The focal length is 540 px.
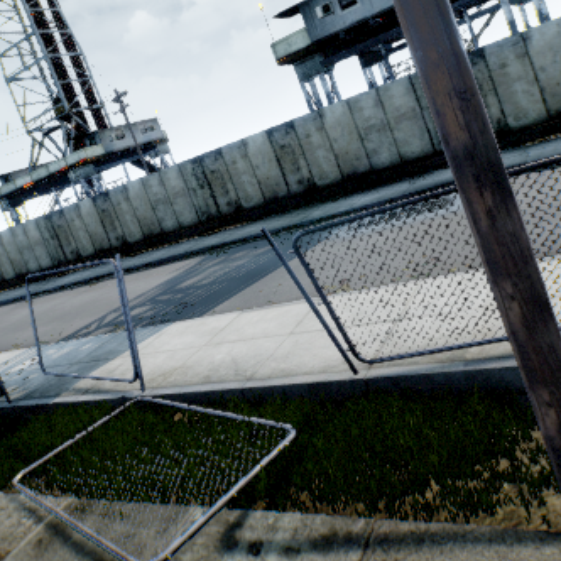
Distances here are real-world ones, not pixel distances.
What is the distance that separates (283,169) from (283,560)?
18.1m

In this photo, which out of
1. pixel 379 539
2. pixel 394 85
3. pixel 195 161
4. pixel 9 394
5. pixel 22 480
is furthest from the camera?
pixel 195 161

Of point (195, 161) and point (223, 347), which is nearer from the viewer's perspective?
point (223, 347)

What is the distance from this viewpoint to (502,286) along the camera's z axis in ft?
7.77

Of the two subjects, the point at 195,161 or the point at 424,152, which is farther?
the point at 195,161

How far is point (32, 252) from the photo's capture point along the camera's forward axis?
30.9 meters

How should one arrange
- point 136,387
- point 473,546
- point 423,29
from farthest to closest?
point 136,387 → point 473,546 → point 423,29

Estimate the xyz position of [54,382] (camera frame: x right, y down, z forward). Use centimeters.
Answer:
(-452, 195, 1126)

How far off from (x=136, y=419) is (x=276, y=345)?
2.30m

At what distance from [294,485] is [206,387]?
9.76 ft

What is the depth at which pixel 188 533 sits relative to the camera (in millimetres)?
5218

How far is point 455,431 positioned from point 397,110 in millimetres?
15150

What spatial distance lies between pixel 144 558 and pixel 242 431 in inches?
68.3

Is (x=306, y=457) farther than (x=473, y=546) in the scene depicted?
Yes

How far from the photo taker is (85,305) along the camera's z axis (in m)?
19.6

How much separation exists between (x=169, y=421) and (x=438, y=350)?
12.2 ft

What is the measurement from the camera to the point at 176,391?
8537 millimetres

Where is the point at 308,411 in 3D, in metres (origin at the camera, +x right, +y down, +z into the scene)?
(0.31, 1.46, 6.65)

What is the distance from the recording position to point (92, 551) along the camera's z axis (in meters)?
5.63

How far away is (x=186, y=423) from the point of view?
722 centimetres

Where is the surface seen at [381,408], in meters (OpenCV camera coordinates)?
(1.02, 1.26, 5.90)

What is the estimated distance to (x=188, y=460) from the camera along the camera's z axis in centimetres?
646

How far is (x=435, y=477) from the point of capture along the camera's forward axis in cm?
498
